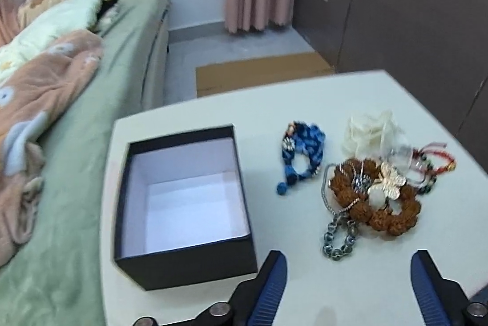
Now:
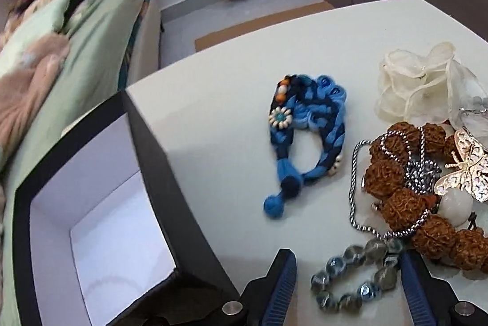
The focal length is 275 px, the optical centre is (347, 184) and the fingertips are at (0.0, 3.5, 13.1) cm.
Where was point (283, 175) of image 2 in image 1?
[288, 172]
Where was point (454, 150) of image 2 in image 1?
[380, 172]
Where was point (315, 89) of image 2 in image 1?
[308, 131]
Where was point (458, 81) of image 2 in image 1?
[391, 134]
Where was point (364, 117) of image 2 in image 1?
[334, 150]
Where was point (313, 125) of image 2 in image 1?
[306, 151]
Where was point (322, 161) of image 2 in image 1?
[309, 169]
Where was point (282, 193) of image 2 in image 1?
[286, 182]
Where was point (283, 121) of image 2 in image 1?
[290, 146]
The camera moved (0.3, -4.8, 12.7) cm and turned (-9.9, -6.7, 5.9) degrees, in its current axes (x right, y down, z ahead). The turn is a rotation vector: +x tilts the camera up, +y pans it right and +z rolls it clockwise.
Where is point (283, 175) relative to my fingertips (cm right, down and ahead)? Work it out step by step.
Match in image 1: (288, 172)
Lens distortion: small
With the camera's turn undone = (288, 172) rotated by (9.9, 6.7, -5.9) degrees = (317, 129)
Shift in y = 129 − 175 = -46 px
Pixels from centre = 129 − 184 = -55 px
Depth = (focal length × move down − pixels from centre × move ahead) ÷ shift = (275 × (-4.8) − (-55) × 12.7) ÷ (-46) = (-1320 − (-698.5)) ÷ (-46) = -621.5 ÷ (-46) = 13.5 cm
Right of the camera = (x − centre x) × depth ÷ focal length = (283 − 347) × 13.5 ÷ 275 = -3.1 cm
Down from the camera = (y − centre y) × depth ÷ focal length = (175 − 184) × 13.5 ÷ 275 = -0.4 cm
From the fingertips = (right, down, depth) − fingertips = (-3.1, -0.4, 13.5) − (0.0, 3.5, 13.1) = (-3.1, -3.9, 0.4) cm
If I closed now, would that point be between the fingertips? no
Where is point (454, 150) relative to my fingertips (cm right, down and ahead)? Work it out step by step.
Match in image 1: (380, 172)
Lens distortion: too large to triangulate
Depth by eye ≈ 14.1 cm
Right of the camera ≈ 5.9 cm
Down from the camera ≈ -1.9 cm
From the fingertips = (right, down, depth) − fingertips = (5.9, -1.9, 14.1) − (0.0, 3.5, 13.1) = (5.9, -5.4, 1.0) cm
If I closed now, would that point be between the fingertips? no
